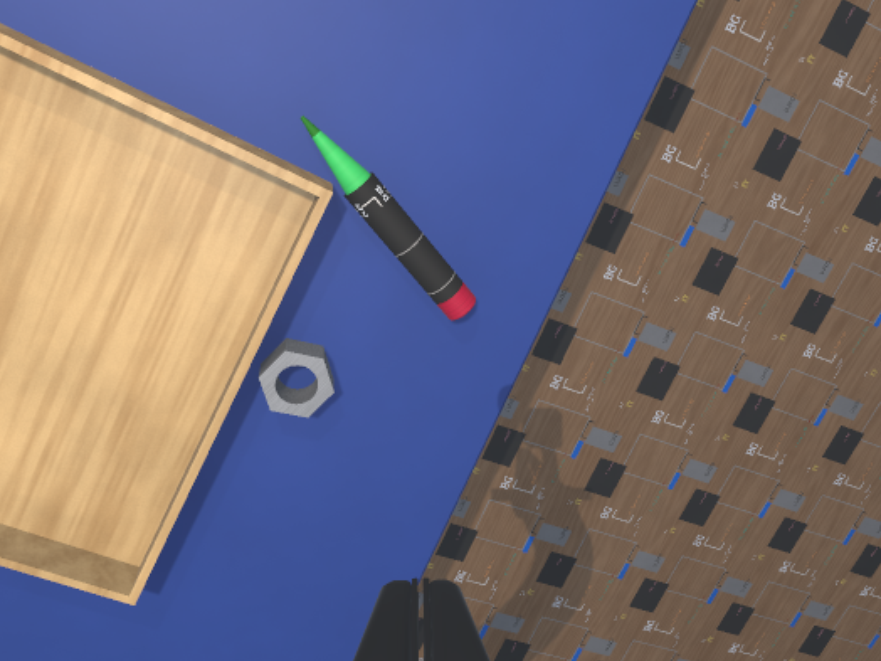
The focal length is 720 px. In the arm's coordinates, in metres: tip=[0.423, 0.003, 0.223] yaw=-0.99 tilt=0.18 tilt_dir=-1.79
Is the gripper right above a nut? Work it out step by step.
Nut: pixel (296, 396)
Where the gripper would land: (351, 234)
Offset right in the picture ≈ -0.030 m
Offset up in the picture ≈ -0.079 m
Picture right, in the arm's axes = (cos(yaw), sin(yaw)) = (cos(-0.99), sin(-0.99)) = (0.549, -0.836)
Picture up, in the arm's axes = (-sin(yaw), cos(yaw)) = (0.836, 0.549)
Move = offset right × picture right + offset up × picture up = -0.030 × (0.549, -0.836) + (-0.079) × (0.836, 0.549) = (-0.083, -0.018) m
Goal = tip + move = (0.423, 0.003) + (-0.083, -0.018) = (0.340, -0.015) m
Length of the move = √((-0.083)² + (-0.018)²) = 0.085 m
Lined up (within 0.02 m)? 0.085 ≥ 0.02, so no
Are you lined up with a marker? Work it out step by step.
Marker: pixel (395, 229)
Where the gripper would land: (351, 234)
Offset right in the picture ≈ 0.020 m
Offset up in the picture ≈ 0.006 m
Picture right, in the arm's axes = (cos(yaw), sin(yaw)) = (cos(-0.99), sin(-0.99)) = (0.549, -0.836)
Picture up, in the arm's axes = (-sin(yaw), cos(yaw)) = (0.836, 0.549)
Move = offset right × picture right + offset up × picture up = 0.020 × (0.549, -0.836) + 0.006 × (0.836, 0.549) = (0.016, -0.013) m
Goal = tip + move = (0.423, 0.003) + (0.016, -0.013) = (0.439, -0.010) m
Length of the move = √(0.016² + (-0.013)²) = 0.021 m
Lined up (within 0.02 m)? 0.021 ≥ 0.02, so no
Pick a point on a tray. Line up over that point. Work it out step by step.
Tray: pixel (59, 298)
Where the gripper would land: (351, 234)
Offset right in the picture ≈ -0.135 m
Offset up in the picture ≈ -0.024 m
Picture right, in the arm's axes = (cos(yaw), sin(yaw)) = (cos(-0.99), sin(-0.99)) = (0.549, -0.836)
Picture up, in the arm's axes = (-sin(yaw), cos(yaw)) = (0.836, 0.549)
Move = offset right × picture right + offset up × picture up = -0.135 × (0.549, -0.836) + (-0.024) × (0.836, 0.549) = (-0.094, 0.100) m
Goal = tip + move = (0.423, 0.003) + (-0.094, 0.100) = (0.329, 0.103) m
Length of the move = √((-0.094)² + 0.100²) = 0.137 m
Lined up already (within 0.02 m)? 0.137 ≥ 0.02, so no
